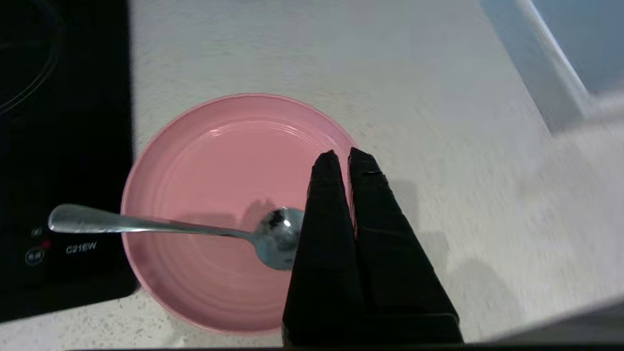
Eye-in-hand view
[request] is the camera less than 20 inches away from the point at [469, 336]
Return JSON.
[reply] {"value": true}
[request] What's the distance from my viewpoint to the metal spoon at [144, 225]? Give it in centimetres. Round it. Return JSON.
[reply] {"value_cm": 25}
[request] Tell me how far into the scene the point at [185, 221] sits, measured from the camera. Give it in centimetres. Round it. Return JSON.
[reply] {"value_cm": 27}
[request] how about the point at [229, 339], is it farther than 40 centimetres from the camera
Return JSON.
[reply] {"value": false}
